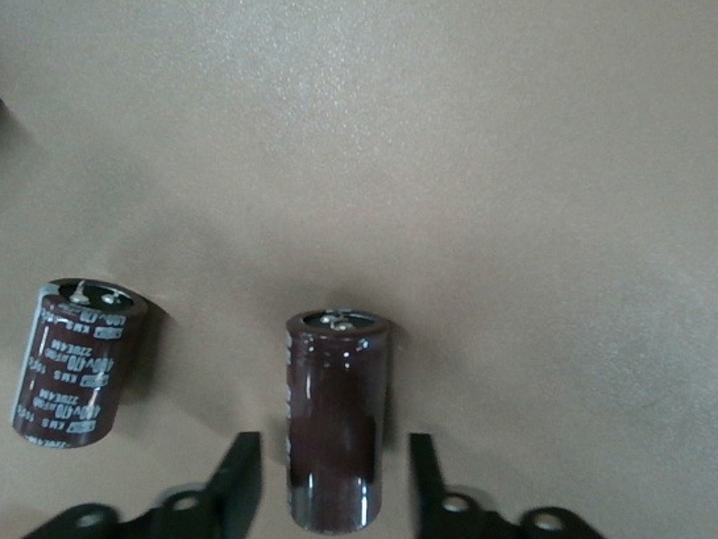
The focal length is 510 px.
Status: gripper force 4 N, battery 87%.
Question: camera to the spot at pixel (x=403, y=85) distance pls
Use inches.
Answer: 6.0

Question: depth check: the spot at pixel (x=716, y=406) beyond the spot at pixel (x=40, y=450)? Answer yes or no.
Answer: no

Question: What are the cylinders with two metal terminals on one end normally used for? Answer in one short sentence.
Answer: They store electrical charge in a circuit.

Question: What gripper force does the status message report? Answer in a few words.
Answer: 4 N

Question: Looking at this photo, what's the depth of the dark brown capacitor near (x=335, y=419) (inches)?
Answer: 5.4

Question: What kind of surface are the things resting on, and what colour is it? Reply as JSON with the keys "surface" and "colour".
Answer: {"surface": "plain flat surface", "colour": "beige"}

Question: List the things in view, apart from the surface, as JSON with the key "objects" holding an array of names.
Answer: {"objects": ["brown cylindrical capacitor", "brown cylindrical capacitor", "black gripper fingers"]}

